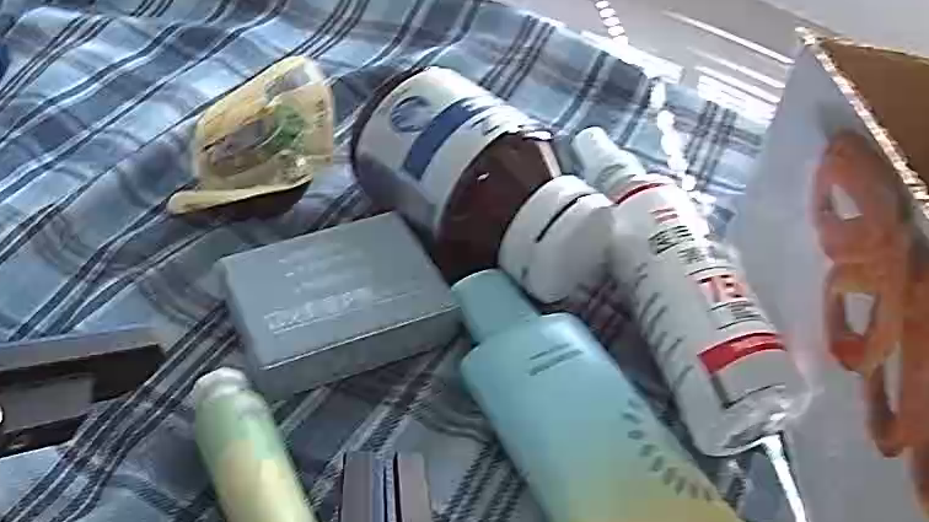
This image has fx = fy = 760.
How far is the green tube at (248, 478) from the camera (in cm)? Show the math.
Actual size ~ 2.1 cm
Endpoints: (214, 493), (291, 461)
Size in the image = sqrt((291 - 214)**2 + (493 - 461)**2) = 83 px
Distance = focal length * actual size / size in the image = 760 * 2.1 / 83 = 19.2 cm
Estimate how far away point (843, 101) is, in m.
0.183
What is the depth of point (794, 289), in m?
0.212
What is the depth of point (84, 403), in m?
0.126
